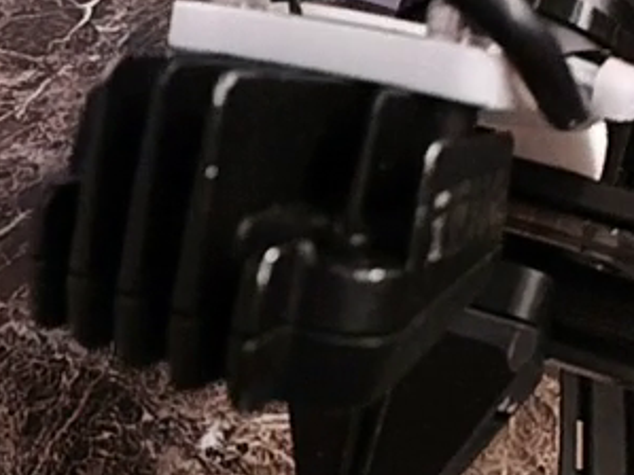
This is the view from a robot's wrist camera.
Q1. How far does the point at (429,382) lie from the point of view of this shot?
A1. About 4.7 inches

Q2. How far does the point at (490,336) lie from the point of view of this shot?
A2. About 4.5 inches

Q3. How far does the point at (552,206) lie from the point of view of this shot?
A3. About 4.8 inches

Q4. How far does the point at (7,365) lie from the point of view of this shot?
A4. About 12.6 inches

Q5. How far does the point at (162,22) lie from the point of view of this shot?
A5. About 21.5 inches

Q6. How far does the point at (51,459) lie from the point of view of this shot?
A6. About 11.5 inches

